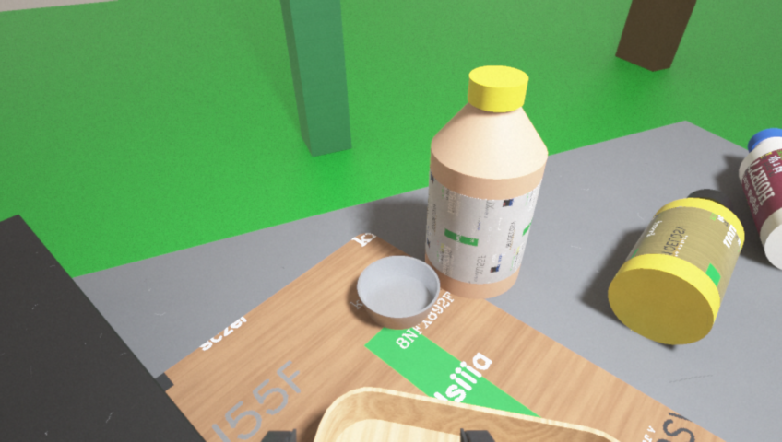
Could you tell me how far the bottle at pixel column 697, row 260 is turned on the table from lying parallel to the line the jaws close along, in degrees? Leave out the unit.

48

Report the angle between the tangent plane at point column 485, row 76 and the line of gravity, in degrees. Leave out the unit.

90

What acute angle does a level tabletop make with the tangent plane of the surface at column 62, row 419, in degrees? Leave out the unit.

0

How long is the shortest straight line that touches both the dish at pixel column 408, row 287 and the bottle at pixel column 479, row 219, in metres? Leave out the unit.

0.004

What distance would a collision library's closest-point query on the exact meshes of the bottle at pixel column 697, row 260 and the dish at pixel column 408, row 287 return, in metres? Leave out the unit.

0.102

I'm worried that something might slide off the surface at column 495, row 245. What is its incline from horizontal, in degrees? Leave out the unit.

90

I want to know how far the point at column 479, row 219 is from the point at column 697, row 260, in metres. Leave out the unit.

0.123

